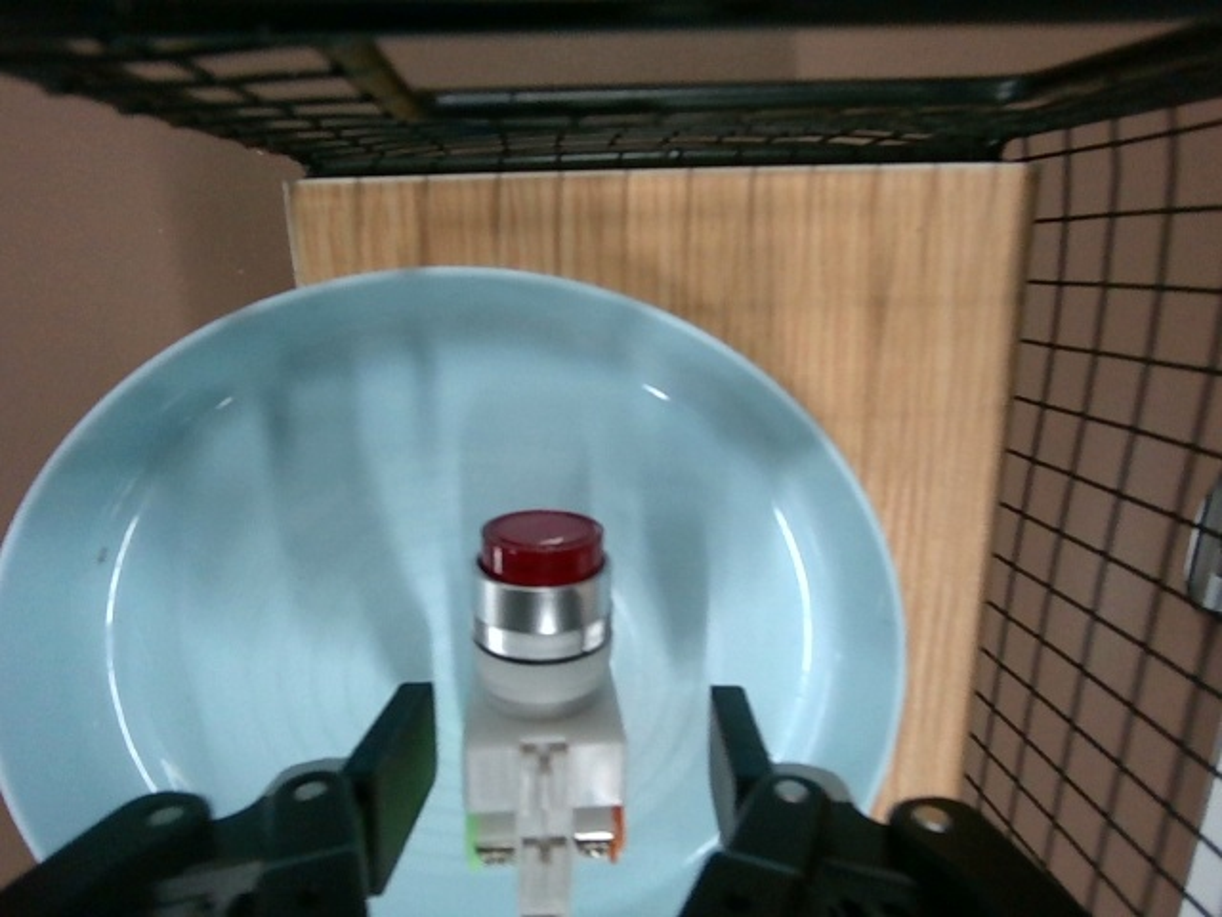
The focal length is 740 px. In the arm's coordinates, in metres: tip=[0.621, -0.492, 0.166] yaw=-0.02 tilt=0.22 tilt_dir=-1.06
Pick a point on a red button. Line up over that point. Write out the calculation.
Red button: at (531, 545)
Going straight down, the gripper lands at: (570, 746)
Gap right in the image ≈ -0.006 m
Gap up in the image ≈ 0.053 m
Image right, in the arm's axes = (cos(yaw), sin(yaw)) = (cos(-0.02), sin(-0.02)) = (1.000, -0.020)
Image up, in the arm's axes = (-sin(yaw), cos(yaw)) = (0.020, 1.000)
Move = gap right × image right + gap up × image up = -0.006 × (1.000, -0.020) + 0.053 × (0.020, 1.000) = (-0.005, 0.053) m
Goal = tip + move = (0.621, -0.492) + (-0.005, 0.053) = (0.616, -0.439) m
Length of the move = √((-0.005)² + 0.053²) = 0.053 m
Lined up before moving (within 0.02 m)? 0.053 ≥ 0.02, so no
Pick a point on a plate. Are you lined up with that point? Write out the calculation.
Plate: at (239, 554)
Going straight down, the gripper lands at: (570, 746)
Gap right in the image ≈ -0.069 m
Gap up in the image ≈ 0.045 m
Image right, in the arm's axes = (cos(yaw), sin(yaw)) = (cos(-0.02), sin(-0.02)) = (1.000, -0.020)
Image up, in the arm's axes = (-sin(yaw), cos(yaw)) = (0.020, 1.000)
Move = gap right × image right + gap up × image up = -0.069 × (1.000, -0.020) + 0.045 × (0.020, 1.000) = (-0.068, 0.046) m
Goal = tip + move = (0.621, -0.492) + (-0.068, 0.046) = (0.553, -0.446) m
Length of the move = √((-0.068)² + 0.046²) = 0.082 m
Lined up (within 0.02 m)? 0.082 ≥ 0.02, so no
